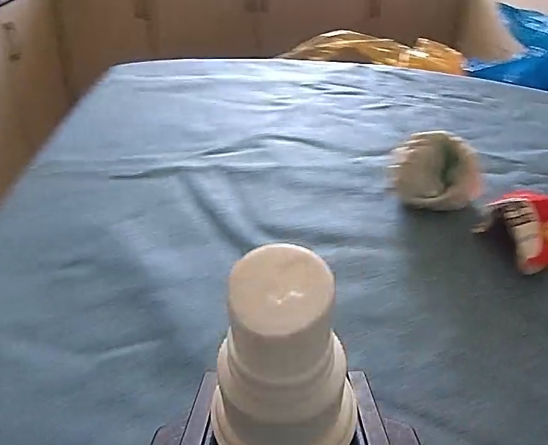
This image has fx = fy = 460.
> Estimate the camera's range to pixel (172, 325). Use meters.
Roughly 0.24 m.
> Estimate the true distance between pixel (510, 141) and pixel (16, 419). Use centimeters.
Roughly 48 cm.
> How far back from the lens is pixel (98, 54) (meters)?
Roughly 1.53 m.
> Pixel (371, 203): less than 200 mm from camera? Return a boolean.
False
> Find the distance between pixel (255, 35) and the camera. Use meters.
Roughly 1.49 m.
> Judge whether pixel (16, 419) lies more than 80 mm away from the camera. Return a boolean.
True
